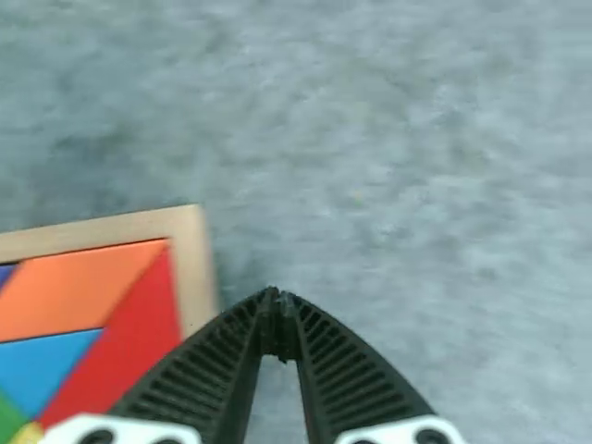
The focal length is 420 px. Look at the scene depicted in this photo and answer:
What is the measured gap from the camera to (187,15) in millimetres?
152

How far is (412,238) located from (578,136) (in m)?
0.064

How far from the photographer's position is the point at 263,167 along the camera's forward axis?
0.143 meters

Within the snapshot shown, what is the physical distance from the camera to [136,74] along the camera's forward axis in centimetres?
15.0

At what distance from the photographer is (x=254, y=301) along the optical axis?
0.383ft

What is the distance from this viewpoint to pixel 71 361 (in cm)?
12.8

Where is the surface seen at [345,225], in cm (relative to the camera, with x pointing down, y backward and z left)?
(0.1, -13.9, -1.3)

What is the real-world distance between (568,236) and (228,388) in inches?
4.49

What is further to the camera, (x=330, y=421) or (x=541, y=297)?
(x=541, y=297)

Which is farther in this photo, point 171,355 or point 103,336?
point 103,336

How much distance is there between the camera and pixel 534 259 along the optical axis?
5.25 inches

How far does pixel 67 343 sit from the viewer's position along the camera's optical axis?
12.9 centimetres

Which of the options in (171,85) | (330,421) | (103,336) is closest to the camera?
(330,421)

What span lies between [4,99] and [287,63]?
10.5cm

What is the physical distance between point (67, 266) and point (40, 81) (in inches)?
2.84

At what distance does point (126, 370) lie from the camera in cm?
12.6

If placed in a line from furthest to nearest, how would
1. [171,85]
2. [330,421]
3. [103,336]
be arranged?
[171,85], [103,336], [330,421]

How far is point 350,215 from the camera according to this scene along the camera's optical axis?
0.456 feet

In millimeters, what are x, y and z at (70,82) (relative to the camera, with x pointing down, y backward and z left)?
(-51, -152, 86)

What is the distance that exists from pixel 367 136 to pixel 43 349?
12.4cm

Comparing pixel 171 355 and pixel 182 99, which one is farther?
pixel 182 99

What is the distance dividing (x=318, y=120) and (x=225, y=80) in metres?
0.036

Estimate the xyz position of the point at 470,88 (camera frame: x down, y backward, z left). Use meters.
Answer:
(-0.046, -0.142, -0.056)
